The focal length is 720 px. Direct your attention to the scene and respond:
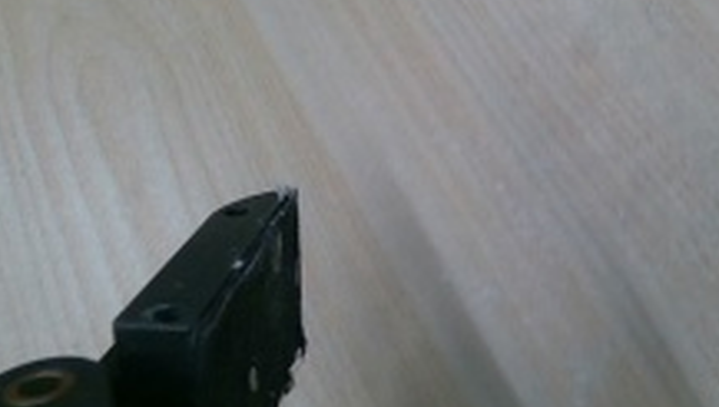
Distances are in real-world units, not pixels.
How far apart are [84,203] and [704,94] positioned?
0.413 ft

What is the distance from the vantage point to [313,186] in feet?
0.472

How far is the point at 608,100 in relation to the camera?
0.449ft

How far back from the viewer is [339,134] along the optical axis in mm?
146

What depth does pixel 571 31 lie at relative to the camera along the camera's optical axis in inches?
5.63

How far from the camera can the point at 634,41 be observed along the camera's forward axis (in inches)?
5.50

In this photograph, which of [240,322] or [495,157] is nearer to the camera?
[240,322]

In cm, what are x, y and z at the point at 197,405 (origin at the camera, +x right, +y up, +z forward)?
(-1.5, -1.9, 6.9)

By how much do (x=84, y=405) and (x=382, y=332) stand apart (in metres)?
0.073

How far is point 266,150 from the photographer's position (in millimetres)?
149

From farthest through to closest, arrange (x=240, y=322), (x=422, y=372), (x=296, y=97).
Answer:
1. (x=296, y=97)
2. (x=422, y=372)
3. (x=240, y=322)

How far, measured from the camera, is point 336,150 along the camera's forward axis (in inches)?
5.72

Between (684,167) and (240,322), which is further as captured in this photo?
(684,167)

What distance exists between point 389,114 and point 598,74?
0.140ft

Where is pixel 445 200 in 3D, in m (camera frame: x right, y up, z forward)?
(0.017, 0.001, 0.137)

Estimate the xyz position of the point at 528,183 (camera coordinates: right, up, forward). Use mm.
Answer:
(32, 4, 135)

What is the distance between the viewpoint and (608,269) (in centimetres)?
12.7

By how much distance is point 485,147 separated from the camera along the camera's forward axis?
139 millimetres

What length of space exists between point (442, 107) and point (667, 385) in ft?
0.219

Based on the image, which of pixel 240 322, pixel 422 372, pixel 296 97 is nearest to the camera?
pixel 240 322

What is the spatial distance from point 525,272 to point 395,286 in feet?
0.078

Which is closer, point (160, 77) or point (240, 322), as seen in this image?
point (240, 322)

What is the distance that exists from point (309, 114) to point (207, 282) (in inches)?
3.08
